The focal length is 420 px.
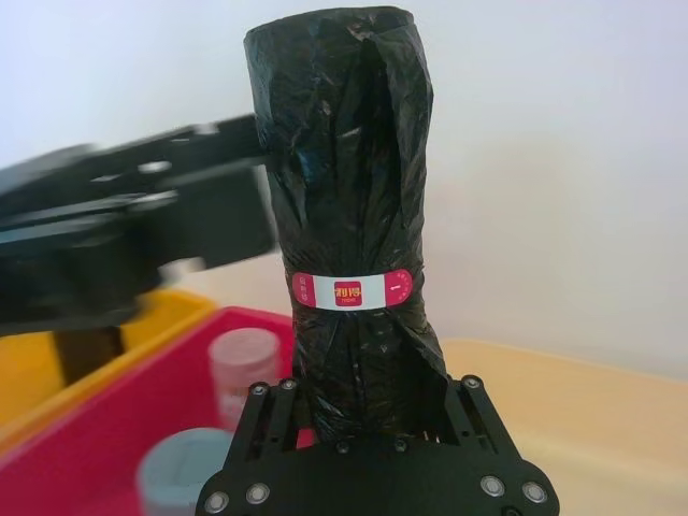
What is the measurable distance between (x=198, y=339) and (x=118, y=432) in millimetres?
92

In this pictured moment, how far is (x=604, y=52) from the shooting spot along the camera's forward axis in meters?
0.30

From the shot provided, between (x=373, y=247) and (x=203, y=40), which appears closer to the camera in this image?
(x=373, y=247)

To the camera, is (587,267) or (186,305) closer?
(587,267)

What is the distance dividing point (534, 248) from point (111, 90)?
0.49 m

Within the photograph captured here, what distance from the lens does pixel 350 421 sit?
0.460ft

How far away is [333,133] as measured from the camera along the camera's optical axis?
99 mm

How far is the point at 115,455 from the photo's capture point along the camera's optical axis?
0.966 feet

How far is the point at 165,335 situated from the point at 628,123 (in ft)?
1.31

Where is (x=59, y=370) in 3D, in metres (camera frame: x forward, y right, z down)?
(0.380, -0.255, 0.102)

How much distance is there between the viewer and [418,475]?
10.5 cm

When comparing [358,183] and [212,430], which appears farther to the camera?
[212,430]

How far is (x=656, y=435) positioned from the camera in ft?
1.01

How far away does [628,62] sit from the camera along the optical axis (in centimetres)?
29.9

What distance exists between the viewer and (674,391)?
299mm

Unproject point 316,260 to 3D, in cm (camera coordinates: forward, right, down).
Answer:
(11.8, -0.7, 0.1)

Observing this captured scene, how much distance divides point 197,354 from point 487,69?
333mm
